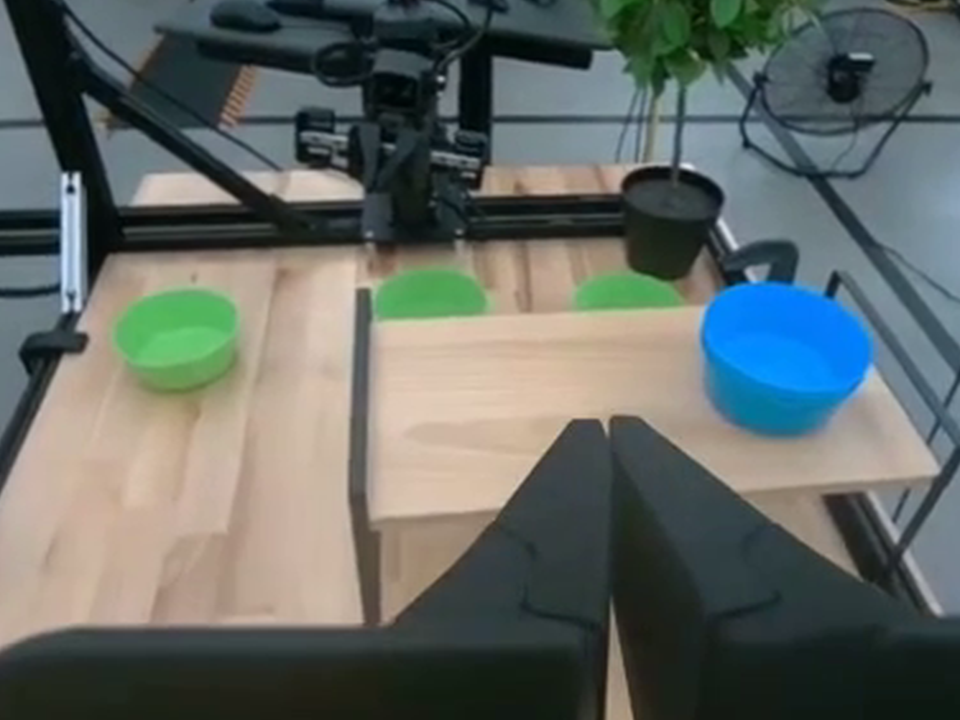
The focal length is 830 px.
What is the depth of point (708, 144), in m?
3.025
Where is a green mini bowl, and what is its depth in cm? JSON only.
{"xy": [430, 292], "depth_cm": 88.9}
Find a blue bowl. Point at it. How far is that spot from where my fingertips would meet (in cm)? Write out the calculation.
Where the fingertips would meet: pixel (610, 454), depth ≈ 10.9 cm
Blue bowl: pixel (782, 340), depth ≈ 64.0 cm
Forward = object depth − fingertip depth = 64.0 − 10.9 = 53.1 cm
Right of the fingertips ≈ 18.5 cm
Down from the fingertips ≈ 0.3 cm
Straight-line distance = √(forward² + right² + down²) = √(53.1² + 18.5² + 0.3²) = 56.2 cm
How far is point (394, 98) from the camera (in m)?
0.774
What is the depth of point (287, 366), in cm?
83.0
